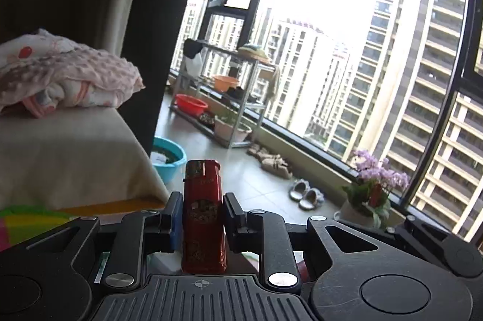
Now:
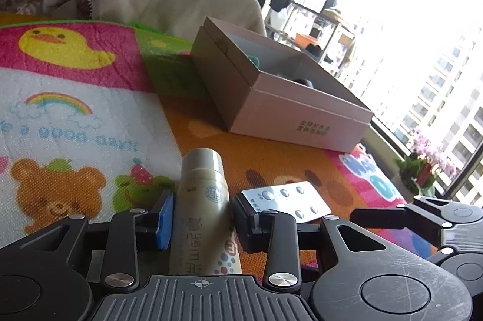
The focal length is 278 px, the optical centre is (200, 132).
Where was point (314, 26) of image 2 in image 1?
[231, 65]
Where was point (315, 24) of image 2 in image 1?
[232, 63]
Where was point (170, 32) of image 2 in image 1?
[49, 205]
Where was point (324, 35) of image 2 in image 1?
[243, 74]
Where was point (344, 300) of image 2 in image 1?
on the gripper
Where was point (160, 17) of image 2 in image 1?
[33, 194]
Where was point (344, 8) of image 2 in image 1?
[260, 39]
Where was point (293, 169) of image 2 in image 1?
out of view
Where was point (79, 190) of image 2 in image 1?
out of view
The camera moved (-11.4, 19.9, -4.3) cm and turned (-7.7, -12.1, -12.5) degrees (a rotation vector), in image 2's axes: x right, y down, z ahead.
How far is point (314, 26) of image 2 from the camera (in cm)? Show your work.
Match in image 1: (231, 65)
Lens distortion: too large to triangulate
Depth by eye ≈ 237.5 cm
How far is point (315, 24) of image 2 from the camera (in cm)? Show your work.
Match in image 1: (232, 63)
Lens distortion: too large to triangulate
Depth by eye ≈ 234.1 cm
